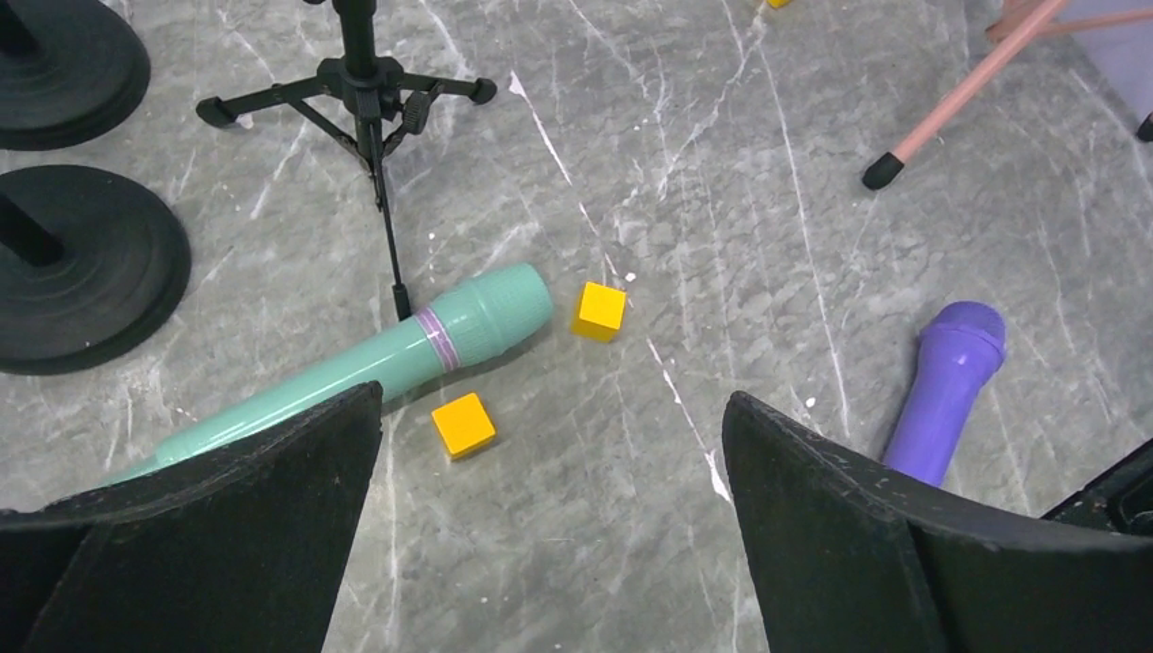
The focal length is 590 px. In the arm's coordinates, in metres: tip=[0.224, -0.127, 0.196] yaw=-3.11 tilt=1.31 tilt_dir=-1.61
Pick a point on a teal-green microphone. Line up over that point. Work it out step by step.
Teal-green microphone: pixel (482, 319)
Spot straight below the gripper: (478, 496)
Error right in the image ≈ -0.008 m
Error up in the image ≈ 0.083 m
Image right, in the arm's axes = (cos(yaw), sin(yaw)) = (cos(-3.11), sin(-3.11)) = (-1.000, -0.032)
Image up, in the arm's axes = (-sin(yaw), cos(yaw)) = (0.032, -1.000)
Move = error right * image right + error up * image up = -0.008 * (-1.000, -0.032) + 0.083 * (0.032, -1.000) = (0.011, -0.083) m
New position = tip + move = (0.224, -0.127) + (0.011, -0.083) = (0.235, -0.210) m
Length of the move = sqrt(0.011^2 + (-0.083)^2) = 0.084 m
Already lined up (within 0.02 m)? 0.084 >= 0.02, so no
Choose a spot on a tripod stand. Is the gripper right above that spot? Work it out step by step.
Tripod stand: pixel (362, 78)
Spot straight below the gripper: (478, 496)
Error right in the image ≈ -0.080 m
Error up in the image ≈ 0.182 m
Image right, in the arm's axes = (cos(yaw), sin(yaw)) = (cos(-3.11), sin(-3.11)) = (-1.000, -0.032)
Image up, in the arm's axes = (-sin(yaw), cos(yaw)) = (0.032, -1.000)
Move = error right * image right + error up * image up = -0.080 * (-1.000, -0.032) + 0.182 * (0.032, -1.000) = (0.086, -0.179) m
New position = tip + move = (0.224, -0.127) + (0.086, -0.179) = (0.310, -0.306) m
Length of the move = sqrt(0.086^2 + (-0.179)^2) = 0.199 m
Lined up (within 0.02 m)? 0.199 >= 0.02, so no
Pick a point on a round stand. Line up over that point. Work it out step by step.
Round stand: pixel (94, 252)
Spot straight below the gripper: (478, 496)
Error right in the image ≈ -0.206 m
Error up in the image ≈ 0.109 m
Image right, in the arm's axes = (cos(yaw), sin(yaw)) = (cos(-3.11), sin(-3.11)) = (-1.000, -0.032)
Image up, in the arm's axes = (-sin(yaw), cos(yaw)) = (0.032, -1.000)
Move = error right * image right + error up * image up = -0.206 * (-1.000, -0.032) + 0.109 * (0.032, -1.000) = (0.209, -0.102) m
New position = tip + move = (0.224, -0.127) + (0.209, -0.102) = (0.433, -0.229) m
Length of the move = sqrt(0.209^2 + (-0.102)^2) = 0.233 m
Already lined up (within 0.02 m)? 0.233 >= 0.02, so no
